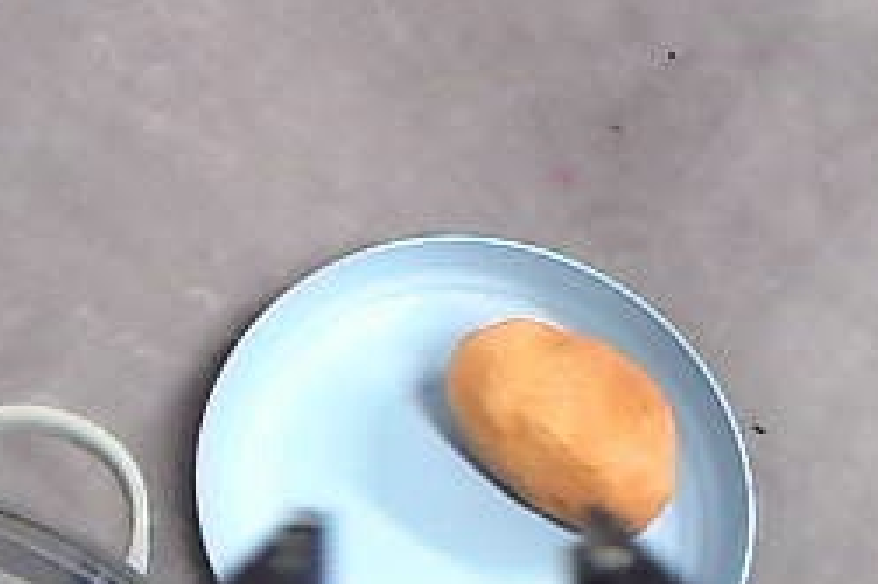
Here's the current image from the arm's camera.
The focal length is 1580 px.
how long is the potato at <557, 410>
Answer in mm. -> 88 mm.
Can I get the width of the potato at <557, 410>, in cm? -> 6.0 cm.
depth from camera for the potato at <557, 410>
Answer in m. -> 0.541 m.
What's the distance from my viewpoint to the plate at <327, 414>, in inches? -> 23.0 in.
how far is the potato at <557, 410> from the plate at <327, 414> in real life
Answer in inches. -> 3.7 in.
